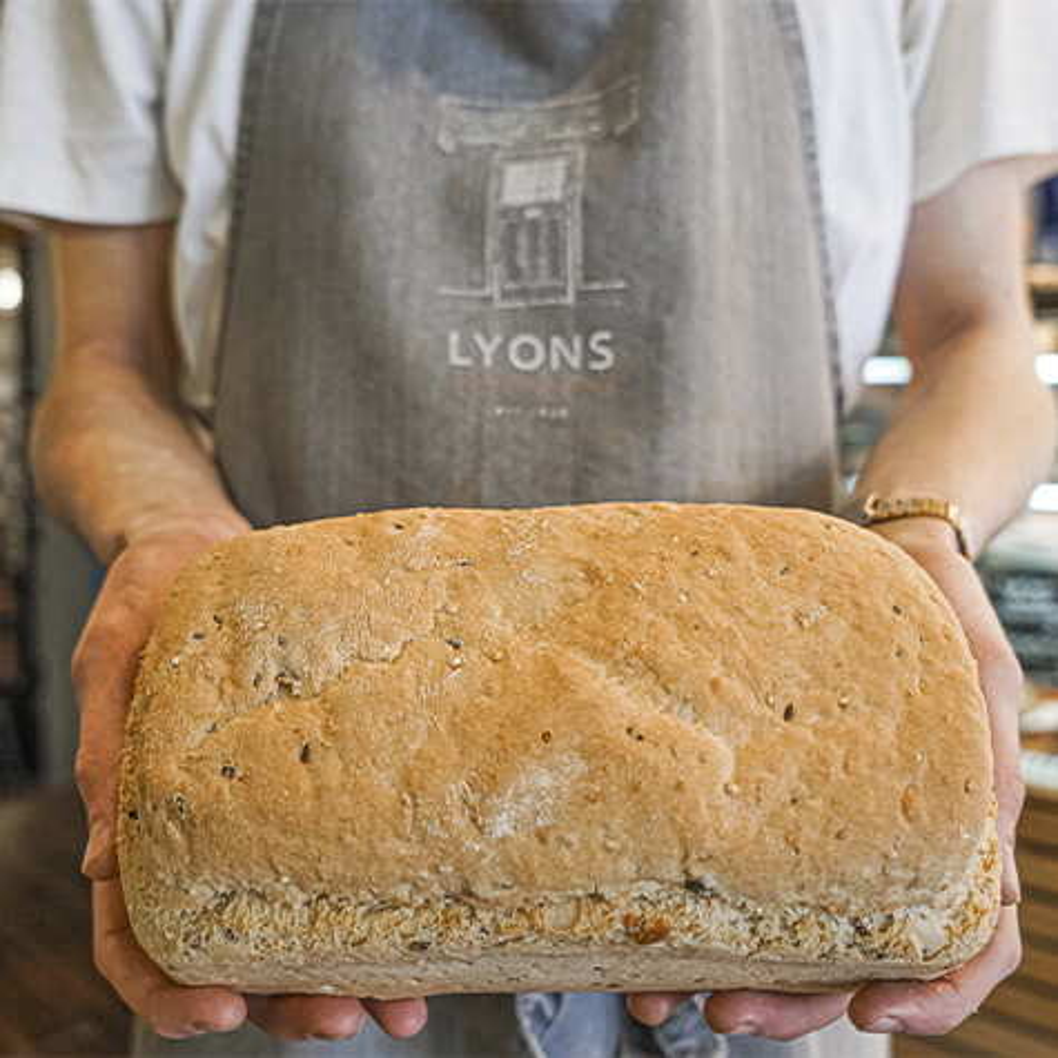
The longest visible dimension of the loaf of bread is 10 inches.
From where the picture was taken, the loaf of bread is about 19 inches away.
